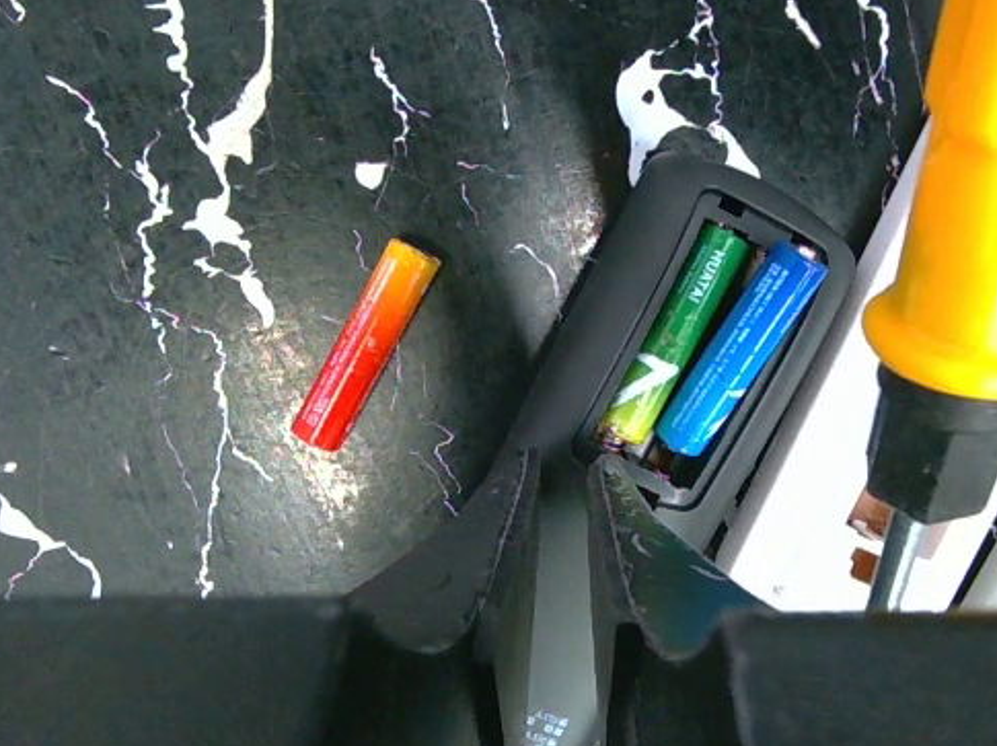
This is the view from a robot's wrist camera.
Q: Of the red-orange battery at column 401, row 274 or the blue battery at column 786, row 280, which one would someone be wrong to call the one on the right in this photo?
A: the red-orange battery
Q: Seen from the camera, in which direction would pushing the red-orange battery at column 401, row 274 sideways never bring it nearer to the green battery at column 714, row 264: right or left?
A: left
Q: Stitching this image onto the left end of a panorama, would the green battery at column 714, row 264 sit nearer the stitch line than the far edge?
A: yes
